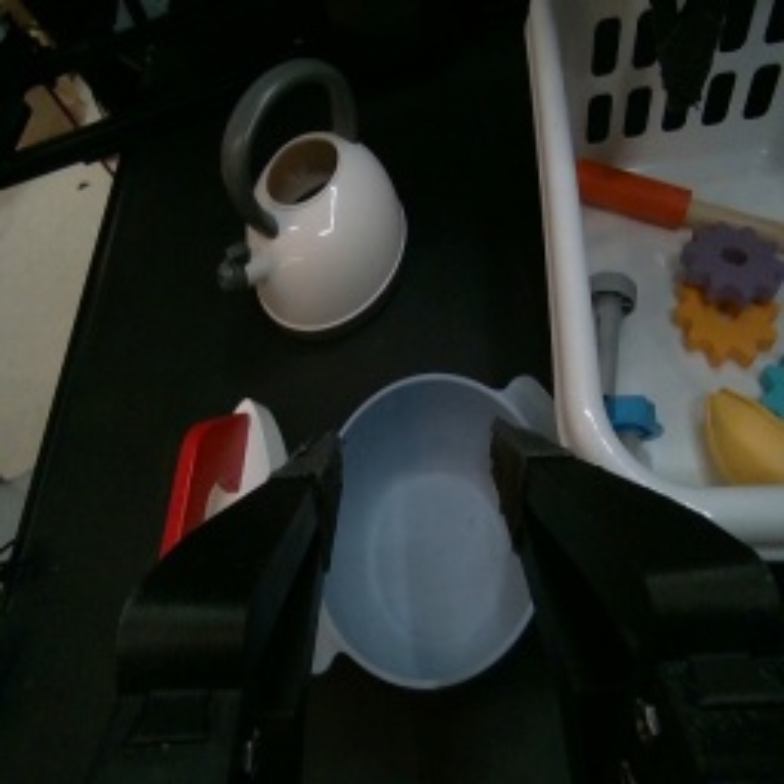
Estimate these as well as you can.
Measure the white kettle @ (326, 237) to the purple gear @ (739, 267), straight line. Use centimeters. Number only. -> 24.8
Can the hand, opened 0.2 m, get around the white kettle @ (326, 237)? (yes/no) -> yes
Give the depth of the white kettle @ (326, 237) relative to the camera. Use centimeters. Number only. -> 31.7
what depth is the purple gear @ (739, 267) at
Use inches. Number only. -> 10.7
